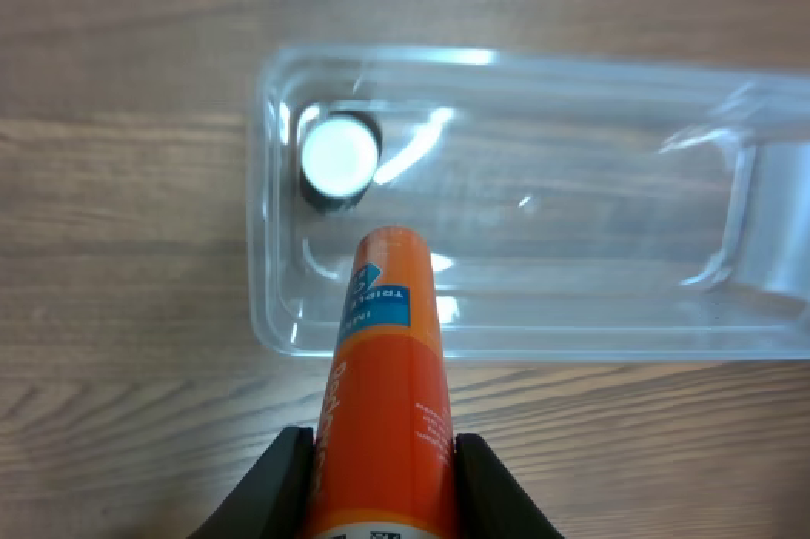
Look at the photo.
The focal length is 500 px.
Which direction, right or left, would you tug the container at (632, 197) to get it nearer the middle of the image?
Left.
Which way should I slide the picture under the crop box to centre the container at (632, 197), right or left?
Left.
